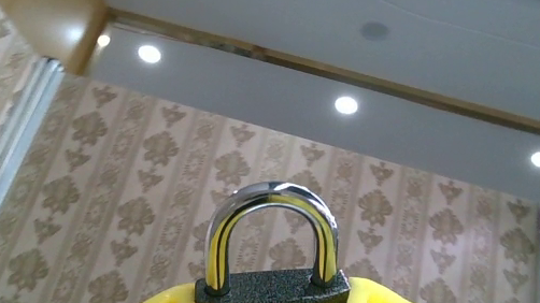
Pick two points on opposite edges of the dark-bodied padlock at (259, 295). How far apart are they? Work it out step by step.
Real size ≈ 3.1 cm
Endpoints: (195, 295), (347, 295)
Size in the image = 347 - 195 = 152 px
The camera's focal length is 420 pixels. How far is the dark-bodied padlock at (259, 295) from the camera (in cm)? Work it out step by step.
Distance from the camera = focal length · real size / size in the image = 420 · 3.1 / 152 = 8.6 cm
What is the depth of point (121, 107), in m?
0.82
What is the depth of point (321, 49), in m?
2.36
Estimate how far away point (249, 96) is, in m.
2.47
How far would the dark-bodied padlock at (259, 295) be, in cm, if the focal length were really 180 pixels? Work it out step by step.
Distance from the camera = focal length · real size / size in the image = 180 · 3.1 / 152 = 3.7 cm
